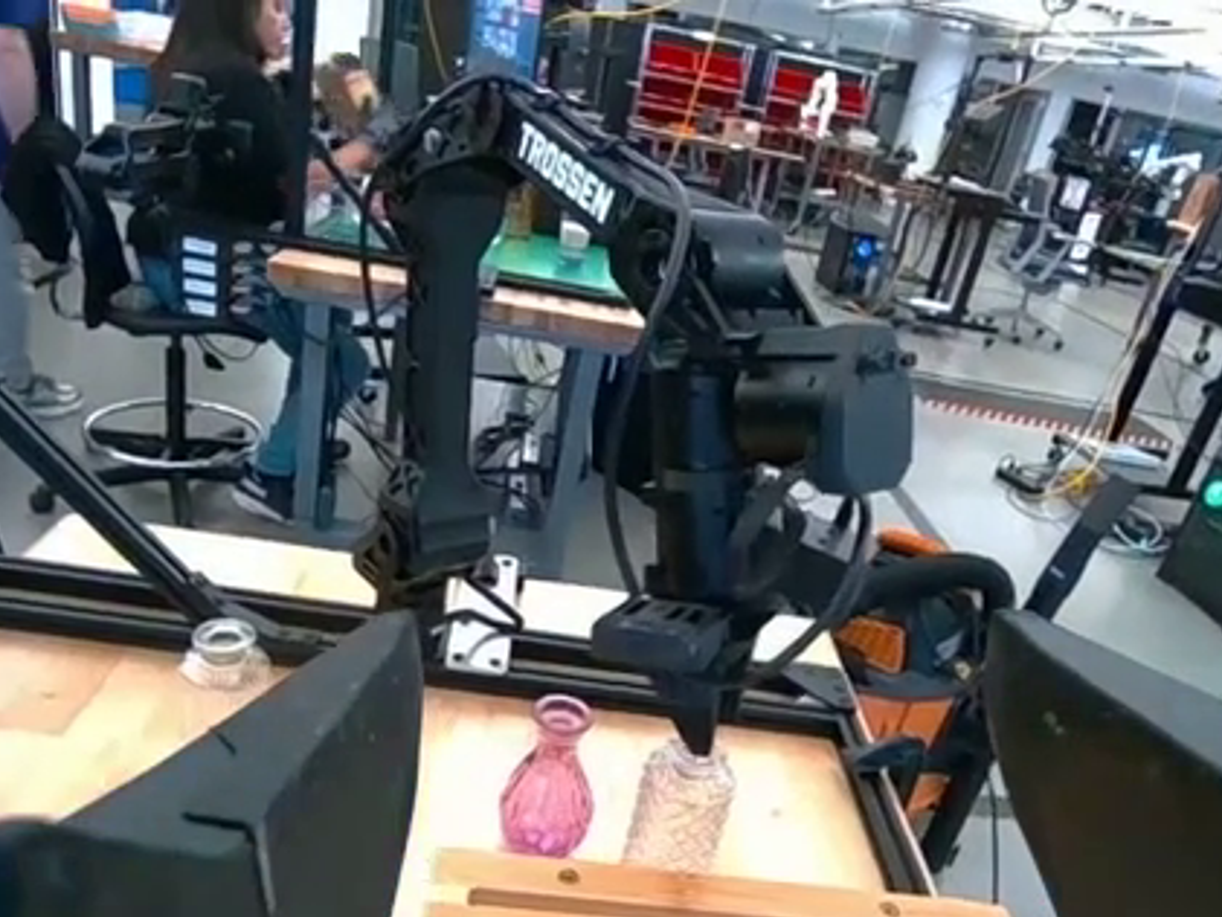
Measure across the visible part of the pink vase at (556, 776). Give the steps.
Actual span ~ 4.7 cm
Opposite edges: (512, 776), (584, 776)
Span in the image = 584 - 512 = 72 px
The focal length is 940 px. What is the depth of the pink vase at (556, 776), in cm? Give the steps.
Distance = focal length * actual span / span in the image = 940 * 4.7 / 72 = 61.4 cm
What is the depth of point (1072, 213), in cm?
486.5
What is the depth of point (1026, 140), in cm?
481.4
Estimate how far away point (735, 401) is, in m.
0.443
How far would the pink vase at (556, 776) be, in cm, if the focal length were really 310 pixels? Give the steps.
Distance = focal length * actual span / span in the image = 310 * 4.7 / 72 = 20.2 cm
